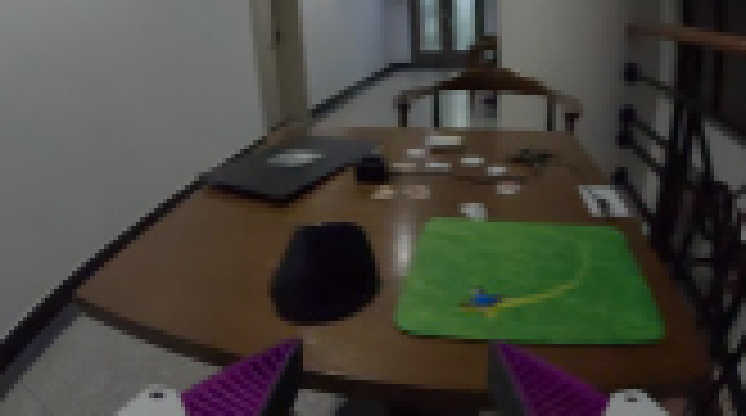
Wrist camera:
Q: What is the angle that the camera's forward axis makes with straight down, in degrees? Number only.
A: 64
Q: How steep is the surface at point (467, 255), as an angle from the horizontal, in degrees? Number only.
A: 1
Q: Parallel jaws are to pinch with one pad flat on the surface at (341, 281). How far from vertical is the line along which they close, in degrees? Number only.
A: 46
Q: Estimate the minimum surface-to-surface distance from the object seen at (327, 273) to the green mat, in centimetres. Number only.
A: 2.4
